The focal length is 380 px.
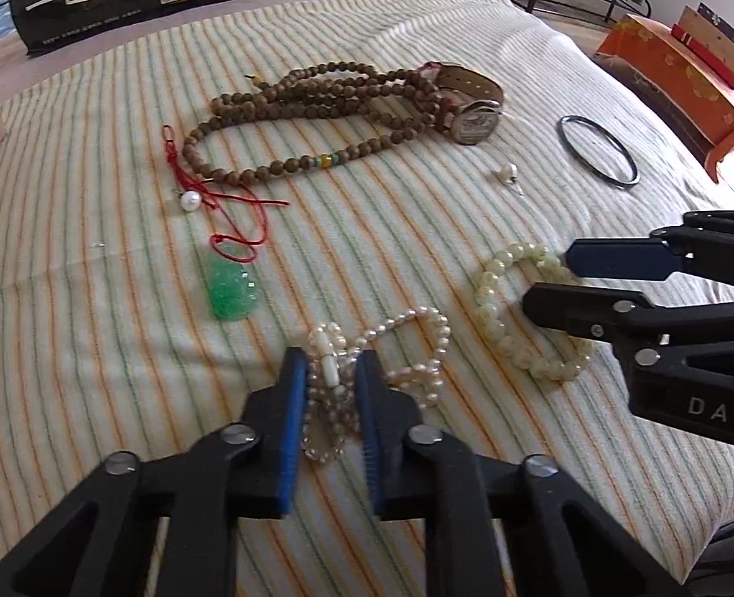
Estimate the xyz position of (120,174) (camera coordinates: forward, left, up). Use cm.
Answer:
(14.9, 11.7, 5.8)

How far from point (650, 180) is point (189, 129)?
30.8 cm

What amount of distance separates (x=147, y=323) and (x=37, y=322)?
2.03 inches

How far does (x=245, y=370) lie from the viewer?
119 millimetres

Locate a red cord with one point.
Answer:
(232,202)

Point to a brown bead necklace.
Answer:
(315, 121)

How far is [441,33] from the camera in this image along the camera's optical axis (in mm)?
269

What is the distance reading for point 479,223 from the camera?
166 millimetres

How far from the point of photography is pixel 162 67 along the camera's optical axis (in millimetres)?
197

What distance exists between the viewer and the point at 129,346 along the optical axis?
114 mm

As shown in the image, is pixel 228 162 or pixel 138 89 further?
pixel 138 89

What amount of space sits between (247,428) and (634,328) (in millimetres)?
110

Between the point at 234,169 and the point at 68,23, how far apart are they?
0.296 meters

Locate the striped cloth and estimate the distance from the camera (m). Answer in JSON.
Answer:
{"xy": [78, 345], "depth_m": 0.110}

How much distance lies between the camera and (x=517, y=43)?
288mm

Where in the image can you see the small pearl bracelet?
(411, 345)

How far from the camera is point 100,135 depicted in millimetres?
160

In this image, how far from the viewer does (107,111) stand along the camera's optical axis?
17.0 cm

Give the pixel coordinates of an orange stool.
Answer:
(682, 77)

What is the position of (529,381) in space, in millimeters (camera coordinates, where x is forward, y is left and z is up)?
(133, -61, -32)

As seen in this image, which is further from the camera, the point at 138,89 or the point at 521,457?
the point at 138,89

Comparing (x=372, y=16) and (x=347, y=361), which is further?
(x=372, y=16)
